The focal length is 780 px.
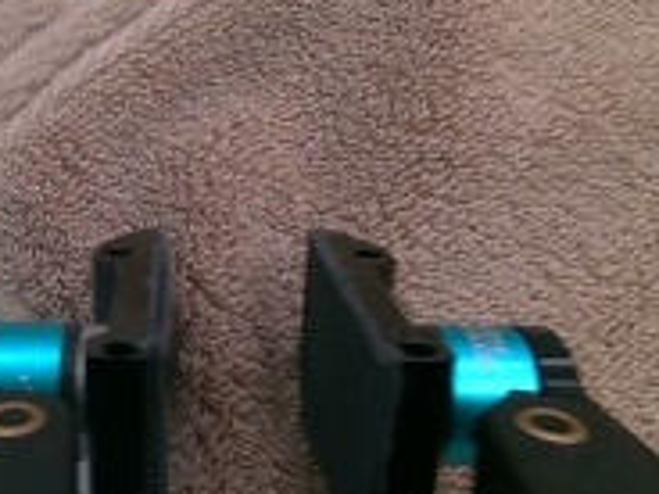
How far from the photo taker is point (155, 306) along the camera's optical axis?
7.9cm

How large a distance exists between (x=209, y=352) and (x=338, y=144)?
36 millimetres

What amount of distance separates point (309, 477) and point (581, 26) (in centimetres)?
8.6

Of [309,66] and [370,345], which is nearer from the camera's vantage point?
[370,345]

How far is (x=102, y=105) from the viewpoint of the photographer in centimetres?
10.6

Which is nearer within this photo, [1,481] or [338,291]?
[1,481]

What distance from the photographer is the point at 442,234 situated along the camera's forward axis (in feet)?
0.354

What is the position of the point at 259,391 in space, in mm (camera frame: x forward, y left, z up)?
(94, 9, -18)

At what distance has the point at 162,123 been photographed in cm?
10.8

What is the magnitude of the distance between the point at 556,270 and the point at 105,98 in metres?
0.065

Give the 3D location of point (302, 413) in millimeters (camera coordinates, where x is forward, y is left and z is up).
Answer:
(94, 3, -20)

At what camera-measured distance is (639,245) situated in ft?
0.368

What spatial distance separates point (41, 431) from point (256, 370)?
0.036 m

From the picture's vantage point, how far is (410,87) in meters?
0.120

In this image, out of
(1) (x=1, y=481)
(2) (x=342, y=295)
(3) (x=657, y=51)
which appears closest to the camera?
(1) (x=1, y=481)

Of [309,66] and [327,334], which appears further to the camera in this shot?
[309,66]

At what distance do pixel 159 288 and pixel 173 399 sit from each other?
1.6cm

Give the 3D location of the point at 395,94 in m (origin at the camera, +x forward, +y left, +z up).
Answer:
(0.119, -0.009, 0.022)

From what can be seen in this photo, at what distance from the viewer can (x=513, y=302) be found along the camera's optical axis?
10.6cm

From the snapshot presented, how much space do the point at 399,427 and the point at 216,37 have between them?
0.224 ft

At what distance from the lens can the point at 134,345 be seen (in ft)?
0.232

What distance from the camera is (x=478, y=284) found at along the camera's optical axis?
10.6 cm

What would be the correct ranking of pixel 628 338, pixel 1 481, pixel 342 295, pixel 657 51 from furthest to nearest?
pixel 657 51, pixel 628 338, pixel 342 295, pixel 1 481
